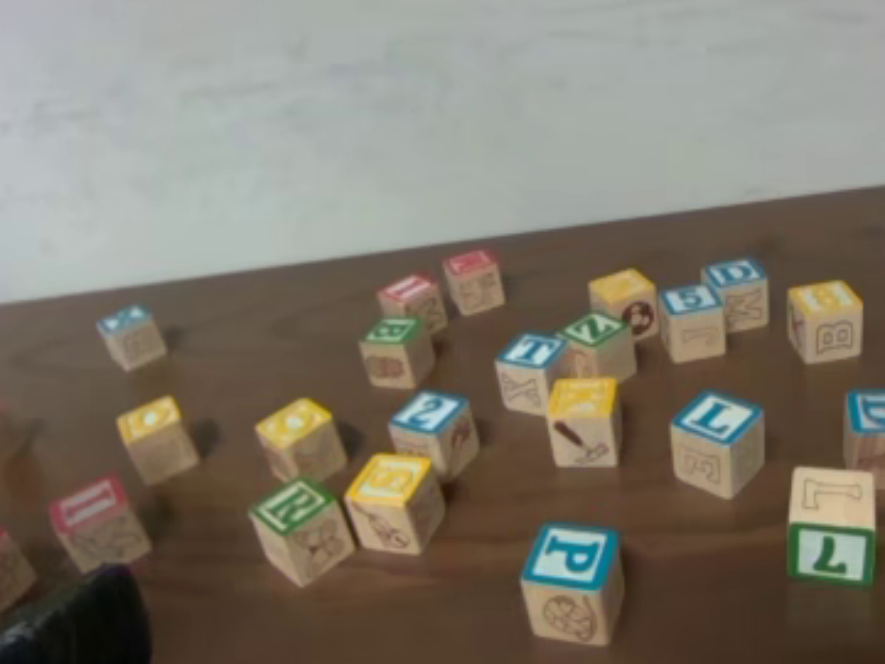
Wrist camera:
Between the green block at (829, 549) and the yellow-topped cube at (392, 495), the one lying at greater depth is the yellow-topped cube.
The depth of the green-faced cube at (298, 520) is 13 inches.
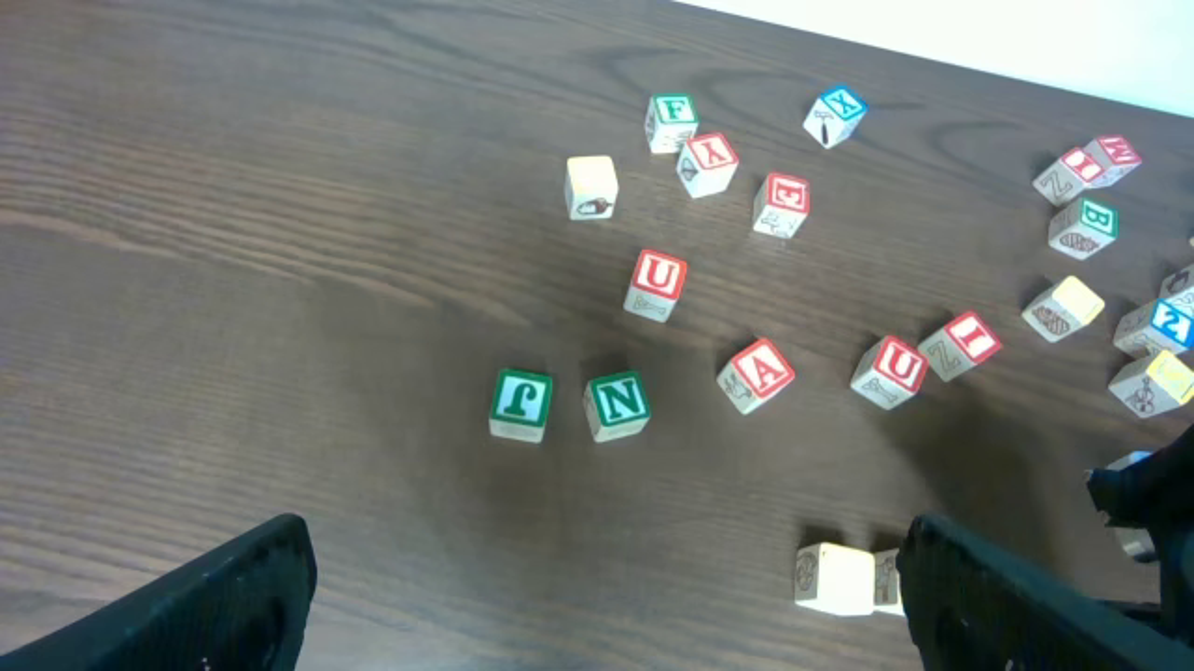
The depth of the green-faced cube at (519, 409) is 13 inches.
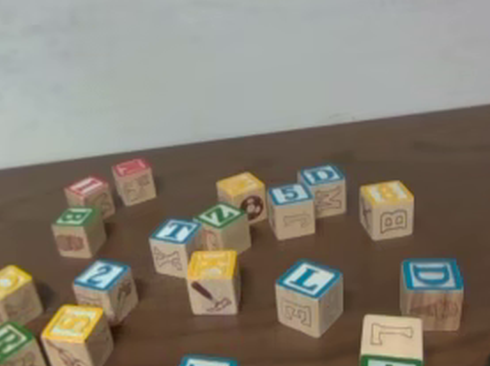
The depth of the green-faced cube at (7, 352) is 13 inches.
